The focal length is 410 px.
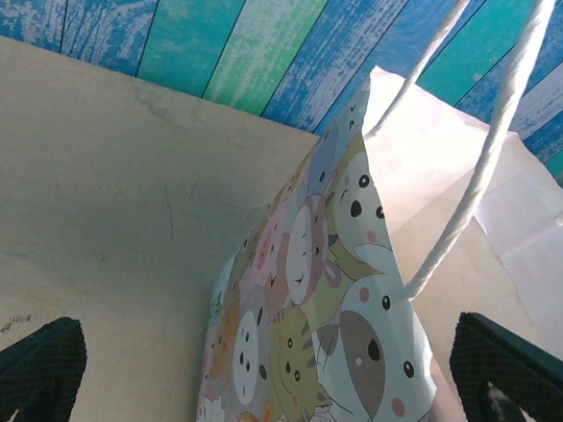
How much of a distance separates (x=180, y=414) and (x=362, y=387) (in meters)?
0.236

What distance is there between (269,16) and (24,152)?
0.325 meters

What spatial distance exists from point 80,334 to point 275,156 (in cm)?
48.4

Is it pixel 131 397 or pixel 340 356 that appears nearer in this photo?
pixel 340 356

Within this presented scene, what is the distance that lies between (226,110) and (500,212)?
15.88 inches

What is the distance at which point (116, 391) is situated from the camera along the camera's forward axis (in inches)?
12.23

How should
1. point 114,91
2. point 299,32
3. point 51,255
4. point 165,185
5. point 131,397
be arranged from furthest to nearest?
point 299,32 > point 114,91 > point 165,185 > point 51,255 > point 131,397

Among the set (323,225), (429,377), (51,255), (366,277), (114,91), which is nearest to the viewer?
(429,377)

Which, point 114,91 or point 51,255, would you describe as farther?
point 114,91

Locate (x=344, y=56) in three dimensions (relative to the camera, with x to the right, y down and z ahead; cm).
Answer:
(8.8, -21.6, 56.4)

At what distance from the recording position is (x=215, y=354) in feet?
0.966

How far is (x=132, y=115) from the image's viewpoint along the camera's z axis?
0.482 m

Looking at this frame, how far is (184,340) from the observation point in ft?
1.178

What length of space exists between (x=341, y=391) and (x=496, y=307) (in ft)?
0.503

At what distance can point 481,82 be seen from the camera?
0.632 metres

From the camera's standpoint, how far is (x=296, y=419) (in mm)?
174

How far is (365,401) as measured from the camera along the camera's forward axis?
139 millimetres

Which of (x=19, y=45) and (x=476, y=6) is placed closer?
(x=19, y=45)

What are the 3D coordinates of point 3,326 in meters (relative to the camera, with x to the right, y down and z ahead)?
(-0.208, 0.087, 0.297)

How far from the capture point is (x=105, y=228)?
0.382 meters

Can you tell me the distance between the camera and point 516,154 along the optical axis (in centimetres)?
25.4

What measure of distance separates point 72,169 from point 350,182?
33.5cm

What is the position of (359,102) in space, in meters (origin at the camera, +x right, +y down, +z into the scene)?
(0.038, -0.053, 0.200)
